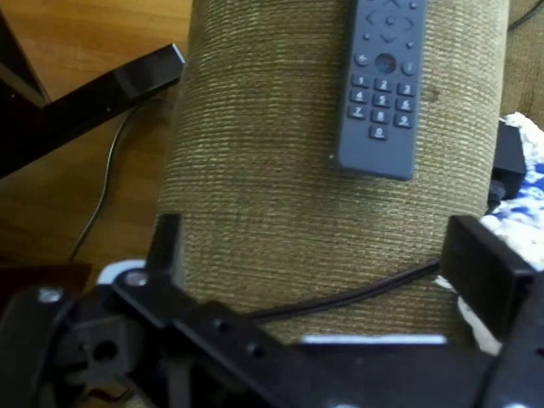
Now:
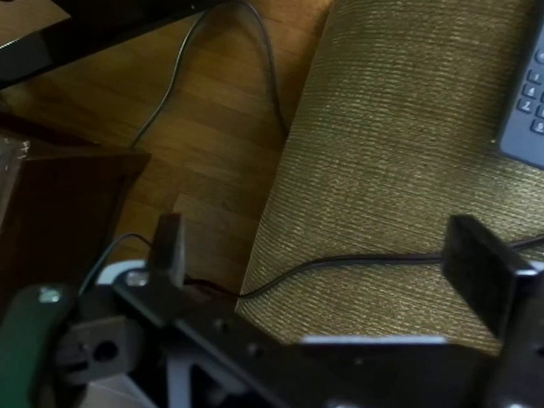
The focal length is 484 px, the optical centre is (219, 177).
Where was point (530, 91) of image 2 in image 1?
[358, 96]
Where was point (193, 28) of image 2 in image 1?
[119, 132]
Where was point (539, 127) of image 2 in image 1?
[378, 132]
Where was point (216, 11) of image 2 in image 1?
[140, 113]
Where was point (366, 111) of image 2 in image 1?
[210, 154]
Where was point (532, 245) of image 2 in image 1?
[422, 274]
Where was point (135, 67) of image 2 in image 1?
[66, 179]
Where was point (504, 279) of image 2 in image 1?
on the gripper
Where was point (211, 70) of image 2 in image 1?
[143, 170]
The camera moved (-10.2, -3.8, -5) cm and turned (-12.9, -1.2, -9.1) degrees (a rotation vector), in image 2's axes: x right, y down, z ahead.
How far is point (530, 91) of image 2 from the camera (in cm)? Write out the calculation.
Match in image 1: (358, 96)
Lens distortion: small
With the camera's turn undone = (358, 96) rotated by (12.9, 1.2, 9.1) degrees = (399, 3)
Disparity in x = 399 − 530 = -131 px
Pixels from centre = 399 − 219 = 180 px
Depth = (focal length × move right − pixels from centre × move ahead) / disparity = (484 × (-10.2) − 180 × (-5)) / (-131) = (-4936.8 − (-900)) / (-131) = -4036.8 / (-131) = 30.8 cm
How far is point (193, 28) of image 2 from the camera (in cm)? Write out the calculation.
Match in image 1: (119, 132)
Lens distortion: small
With the camera's turn undone = (119, 132) rotated by (12.9, 1.2, 9.1) degrees = (142, 3)
Disparity in x = 142 − 193 = -51 px
Pixels from centre = 142 − 219 = -77 px
Depth = (focal length × move right − pixels from centre × move ahead) / disparity = (484 × (-10.2) − (-77) × (-5)) / (-51) = (-4936.8 − 385) / (-51) = -5321.8 / (-51) = 104.3 cm
